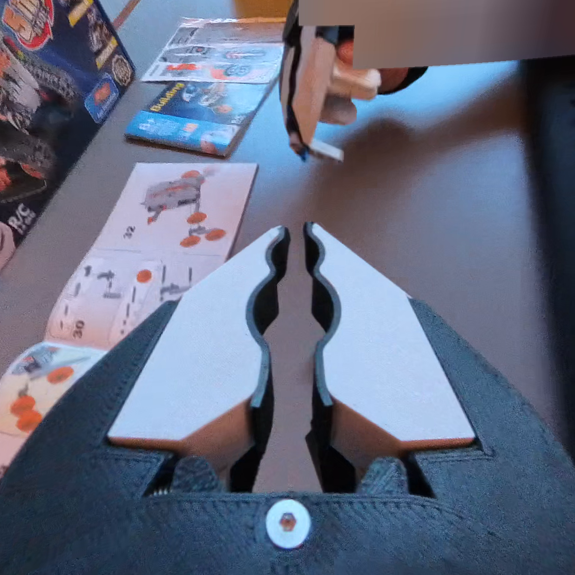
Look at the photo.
Input: In the actual world, the folded instruction sheet at pixel <186, 212> is how far from the grey beam at pixel <325, 150>, in inches? A rough figure will do.
Output: 6 inches
Input: How much farther away does the blue booklet at pixel <196, 116> sit than the brown table at pixel <409, 203>, in inches? A rough figure will do.
Output: 4 inches
Input: The grey beam at pixel <325, 150> is how far from the camera, in inches? A rough figure will do.
Output: 9 inches
Input: I'd like to know the distance between the spot at <23, 254> and the spot at <334, 282>. Use inches. A rough figure will do.
Output: 13 inches
